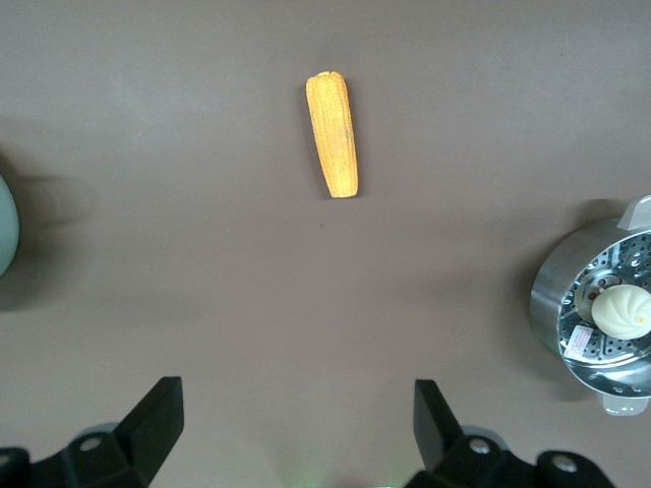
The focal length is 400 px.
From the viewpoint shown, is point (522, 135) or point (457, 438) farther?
point (522, 135)

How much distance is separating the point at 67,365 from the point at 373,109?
0.607m

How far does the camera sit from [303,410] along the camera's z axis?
628 millimetres

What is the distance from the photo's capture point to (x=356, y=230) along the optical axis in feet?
1.816

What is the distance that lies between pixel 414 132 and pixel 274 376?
0.417 m

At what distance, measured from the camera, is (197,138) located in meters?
0.526

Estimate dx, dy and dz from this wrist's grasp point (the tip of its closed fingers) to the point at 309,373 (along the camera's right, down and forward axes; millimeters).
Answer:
(-18, 139, 448)

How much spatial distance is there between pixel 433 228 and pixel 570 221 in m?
0.190

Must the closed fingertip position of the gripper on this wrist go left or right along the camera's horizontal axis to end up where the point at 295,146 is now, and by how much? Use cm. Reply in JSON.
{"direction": "left", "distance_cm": 3.3}

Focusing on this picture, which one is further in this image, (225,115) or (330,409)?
(330,409)

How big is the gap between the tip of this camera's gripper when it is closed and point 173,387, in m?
0.052

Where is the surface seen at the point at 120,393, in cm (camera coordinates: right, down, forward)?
(-33.4, 23.9, 62.7)

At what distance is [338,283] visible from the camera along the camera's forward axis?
1.881 ft

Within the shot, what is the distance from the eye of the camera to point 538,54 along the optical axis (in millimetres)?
492

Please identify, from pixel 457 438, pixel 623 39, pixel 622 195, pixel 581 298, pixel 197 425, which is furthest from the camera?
pixel 197 425

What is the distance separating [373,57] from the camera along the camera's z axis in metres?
0.497

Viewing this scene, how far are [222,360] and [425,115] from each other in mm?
464

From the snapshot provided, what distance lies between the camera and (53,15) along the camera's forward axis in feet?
1.609

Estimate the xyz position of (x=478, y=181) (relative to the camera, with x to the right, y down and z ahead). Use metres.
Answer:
(0.204, -0.087, 0.533)

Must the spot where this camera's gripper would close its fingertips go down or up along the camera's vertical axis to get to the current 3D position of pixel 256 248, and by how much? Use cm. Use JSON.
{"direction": "up", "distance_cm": 5.5}

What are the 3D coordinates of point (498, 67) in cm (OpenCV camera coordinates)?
(21.7, -22.7, 49.7)

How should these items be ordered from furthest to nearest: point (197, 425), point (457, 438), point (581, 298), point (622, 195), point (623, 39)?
point (197, 425) → point (581, 298) → point (622, 195) → point (623, 39) → point (457, 438)

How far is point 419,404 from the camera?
141mm

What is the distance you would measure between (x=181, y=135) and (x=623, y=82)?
0.577m

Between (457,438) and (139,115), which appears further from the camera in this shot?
(139,115)

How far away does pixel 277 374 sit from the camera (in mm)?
613

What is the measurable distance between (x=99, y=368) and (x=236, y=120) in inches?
17.48
